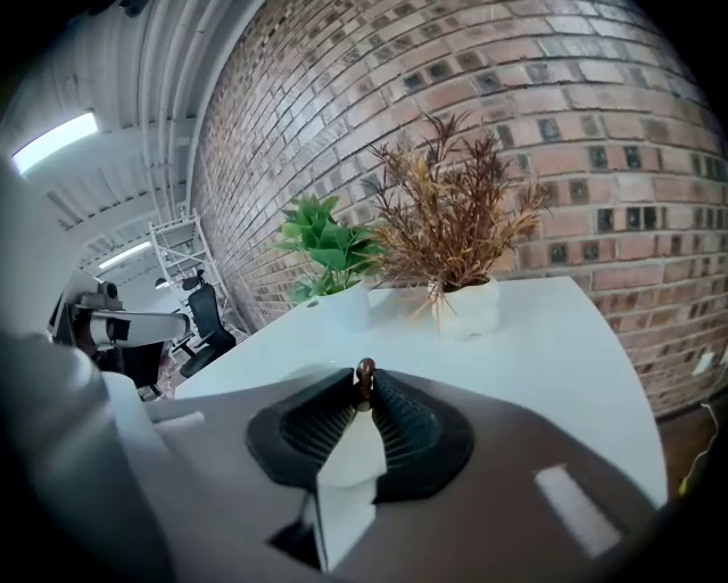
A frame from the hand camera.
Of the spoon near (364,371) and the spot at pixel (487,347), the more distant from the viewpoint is the spot at pixel (487,347).
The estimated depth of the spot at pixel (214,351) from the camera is 117 cm.
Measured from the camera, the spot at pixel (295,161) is 48 cm away.
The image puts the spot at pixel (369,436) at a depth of 14 cm.
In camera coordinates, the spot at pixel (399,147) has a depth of 32 cm.
